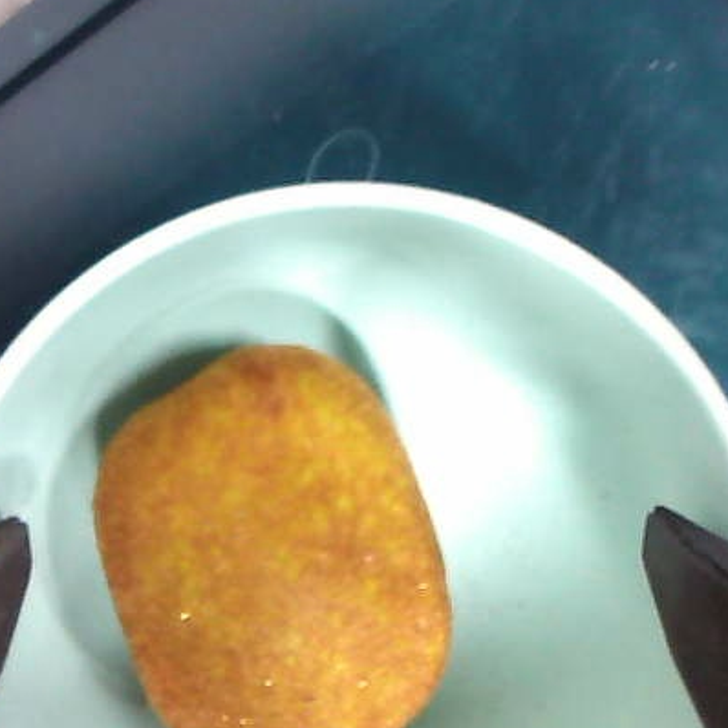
<question>Tell the distance of the fingers tips to the yellow-brown fruit. Measure in centimetres.</question>
<answer>1.4</answer>
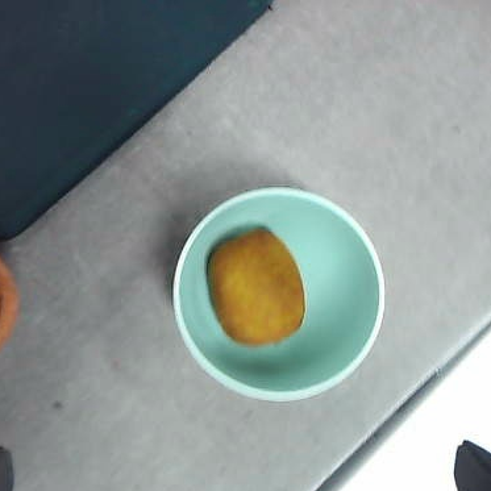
<question>Tell the distance of the fingers tips to the orange-brown fruit. Measure in centimetres.</question>
<answer>23.1</answer>
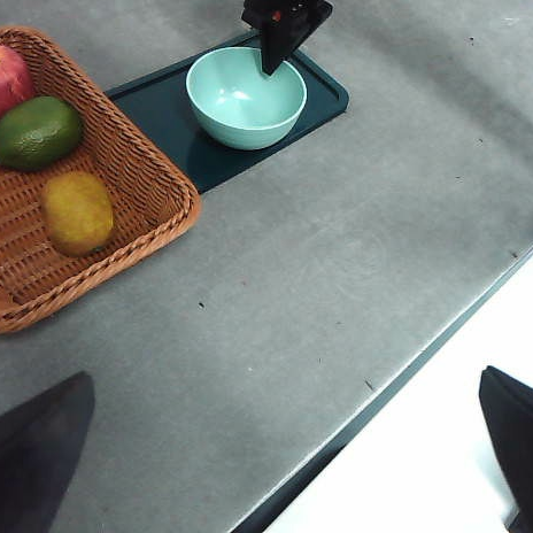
<question>Tell the distance of the fingers tips to the yellow-brown fruit. Measure in centimetres.</question>
<answer>34.7</answer>
